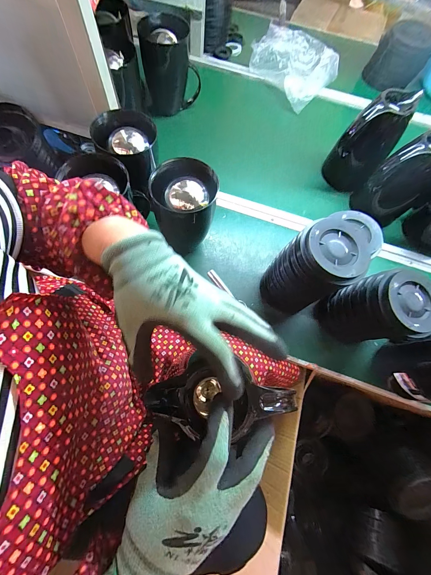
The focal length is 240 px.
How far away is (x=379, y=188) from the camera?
636 mm

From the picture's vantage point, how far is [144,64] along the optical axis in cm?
67.0

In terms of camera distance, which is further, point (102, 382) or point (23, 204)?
point (102, 382)

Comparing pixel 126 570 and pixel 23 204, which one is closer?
pixel 126 570

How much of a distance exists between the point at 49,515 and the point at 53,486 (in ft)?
0.077

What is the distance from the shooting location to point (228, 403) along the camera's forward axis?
0.212 meters

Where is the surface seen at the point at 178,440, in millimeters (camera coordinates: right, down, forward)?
(-38, 148, 223)

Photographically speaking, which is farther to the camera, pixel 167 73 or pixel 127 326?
pixel 167 73

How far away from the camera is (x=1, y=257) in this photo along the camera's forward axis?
19.8cm

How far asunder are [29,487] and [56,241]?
0.725 ft

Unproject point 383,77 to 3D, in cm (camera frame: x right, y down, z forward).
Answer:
(57.7, -73.1, 93.5)

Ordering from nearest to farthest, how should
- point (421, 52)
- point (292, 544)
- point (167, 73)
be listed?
point (292, 544)
point (167, 73)
point (421, 52)

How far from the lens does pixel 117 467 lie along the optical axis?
1.079 feet

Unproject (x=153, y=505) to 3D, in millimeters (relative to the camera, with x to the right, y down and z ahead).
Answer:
(-52, 177, 183)

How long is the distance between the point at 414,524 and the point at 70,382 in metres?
0.823

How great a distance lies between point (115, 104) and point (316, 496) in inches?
41.74

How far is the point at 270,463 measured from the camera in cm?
51.1

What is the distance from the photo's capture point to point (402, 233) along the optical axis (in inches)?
28.66

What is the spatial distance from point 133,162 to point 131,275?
17.33 inches

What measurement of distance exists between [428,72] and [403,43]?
12.5 cm

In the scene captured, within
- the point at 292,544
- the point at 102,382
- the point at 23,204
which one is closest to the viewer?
the point at 23,204

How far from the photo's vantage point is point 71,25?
415mm

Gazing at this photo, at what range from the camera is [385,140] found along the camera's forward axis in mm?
638
